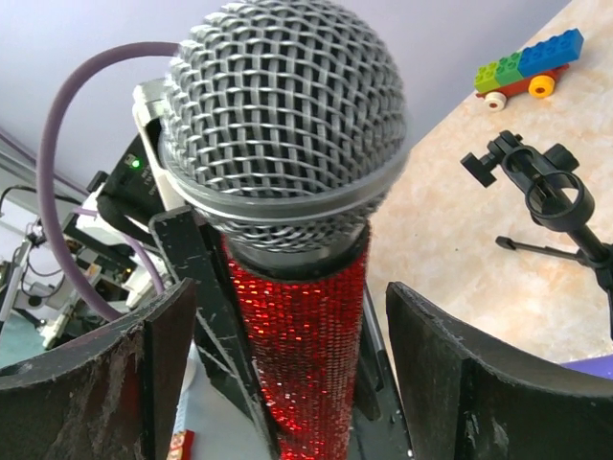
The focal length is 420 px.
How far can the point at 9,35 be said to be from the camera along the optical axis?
0.579m

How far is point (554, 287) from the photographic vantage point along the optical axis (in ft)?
1.284

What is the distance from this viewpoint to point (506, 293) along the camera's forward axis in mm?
427

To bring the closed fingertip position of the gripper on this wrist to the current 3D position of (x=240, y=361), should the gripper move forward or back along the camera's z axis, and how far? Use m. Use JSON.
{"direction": "forward", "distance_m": 0.030}

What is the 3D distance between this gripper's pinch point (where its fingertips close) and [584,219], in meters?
0.167

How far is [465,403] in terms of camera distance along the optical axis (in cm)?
8.0

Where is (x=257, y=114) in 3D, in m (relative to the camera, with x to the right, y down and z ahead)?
(-0.008, -0.018, 0.064)

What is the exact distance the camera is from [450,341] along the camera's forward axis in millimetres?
91

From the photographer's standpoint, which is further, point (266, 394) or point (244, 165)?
point (266, 394)

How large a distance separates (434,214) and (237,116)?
1.768ft

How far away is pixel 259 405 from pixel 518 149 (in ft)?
0.661

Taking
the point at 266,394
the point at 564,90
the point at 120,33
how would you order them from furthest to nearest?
the point at 120,33
the point at 564,90
the point at 266,394

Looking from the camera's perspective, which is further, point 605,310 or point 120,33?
point 120,33

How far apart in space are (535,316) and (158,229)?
0.357 m

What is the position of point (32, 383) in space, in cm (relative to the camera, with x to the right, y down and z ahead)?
(-4.2, 2.3, 6.2)

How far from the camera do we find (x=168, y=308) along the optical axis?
114 millimetres

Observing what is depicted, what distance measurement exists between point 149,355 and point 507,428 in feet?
0.255

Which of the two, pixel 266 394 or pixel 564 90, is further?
pixel 564 90

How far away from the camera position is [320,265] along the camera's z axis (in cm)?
9.4

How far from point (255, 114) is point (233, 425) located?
2.324 ft

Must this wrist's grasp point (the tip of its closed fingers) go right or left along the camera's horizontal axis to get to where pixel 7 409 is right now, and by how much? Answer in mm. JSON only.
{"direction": "left", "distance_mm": 32}

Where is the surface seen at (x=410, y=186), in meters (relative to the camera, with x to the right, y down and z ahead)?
(0.161, -0.068, 0.646)

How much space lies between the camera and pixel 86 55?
1.981 ft

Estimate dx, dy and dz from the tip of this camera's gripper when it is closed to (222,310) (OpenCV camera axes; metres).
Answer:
(-0.033, 0.015, 0.040)

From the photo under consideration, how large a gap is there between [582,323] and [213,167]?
39.4 centimetres

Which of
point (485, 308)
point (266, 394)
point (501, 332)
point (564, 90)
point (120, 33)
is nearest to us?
point (266, 394)

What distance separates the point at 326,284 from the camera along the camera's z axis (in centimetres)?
9.6
